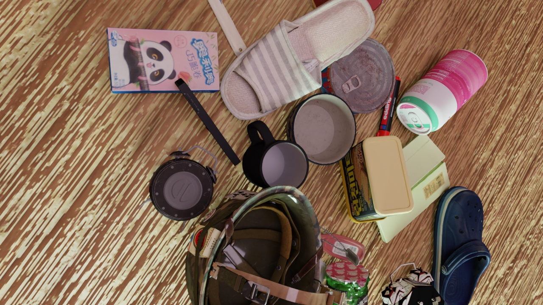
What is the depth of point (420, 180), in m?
0.71
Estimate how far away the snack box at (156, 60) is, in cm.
56.6
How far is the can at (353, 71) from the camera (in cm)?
67.7
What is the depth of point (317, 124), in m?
0.61
